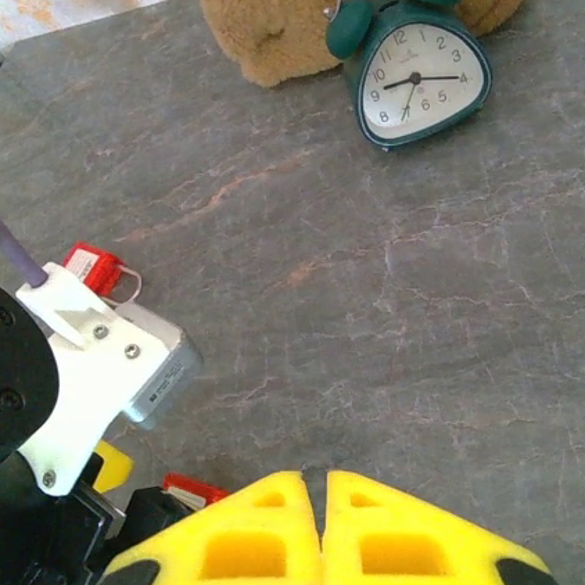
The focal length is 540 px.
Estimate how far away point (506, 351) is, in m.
0.282
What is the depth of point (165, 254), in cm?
41.9
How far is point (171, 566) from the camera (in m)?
0.063
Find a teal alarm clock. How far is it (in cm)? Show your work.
Location: (416, 68)
Opposite edges: (343, 67), (465, 27)
Apparent size = √((465 − 343)² + (67 − 27)²) = 128 px
Physical size ≈ 7.6 cm
Distance from the camera = focal length × physical size ÷ apparent size = 540 × 7.6 ÷ 128 = 32.1 cm
